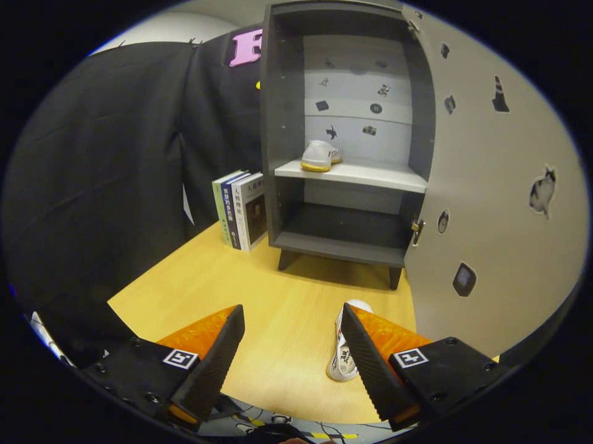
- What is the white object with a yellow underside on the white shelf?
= It is a shoe.
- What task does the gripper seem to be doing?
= Putting shoes in the cabinet
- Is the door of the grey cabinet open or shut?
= Open
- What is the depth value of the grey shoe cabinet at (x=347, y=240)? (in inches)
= 19.5
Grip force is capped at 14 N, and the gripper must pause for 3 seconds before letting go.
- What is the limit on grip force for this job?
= 14 N
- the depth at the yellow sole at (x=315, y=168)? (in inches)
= 15.1
